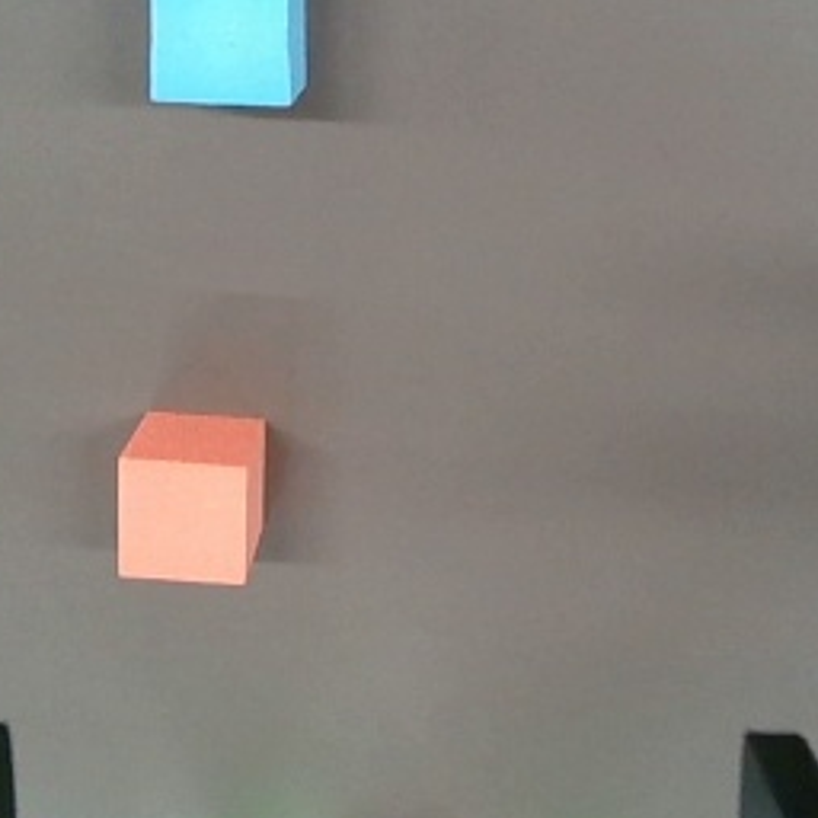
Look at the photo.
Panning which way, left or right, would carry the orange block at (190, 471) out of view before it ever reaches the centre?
right
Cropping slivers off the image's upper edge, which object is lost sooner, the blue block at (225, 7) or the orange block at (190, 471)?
the blue block
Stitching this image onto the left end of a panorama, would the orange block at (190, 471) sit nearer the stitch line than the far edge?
no
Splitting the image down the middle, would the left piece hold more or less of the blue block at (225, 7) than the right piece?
more
